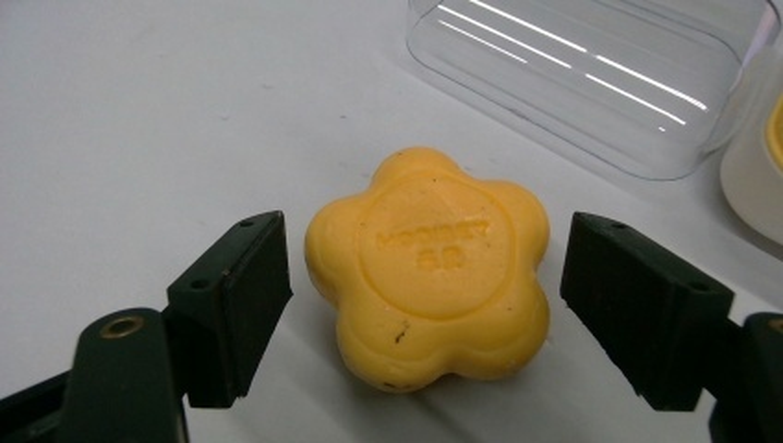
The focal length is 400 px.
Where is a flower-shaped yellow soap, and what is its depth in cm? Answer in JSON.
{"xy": [425, 248], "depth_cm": 9.4}
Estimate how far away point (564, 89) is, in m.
0.17
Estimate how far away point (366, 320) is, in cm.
8.8
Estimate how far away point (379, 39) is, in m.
0.18
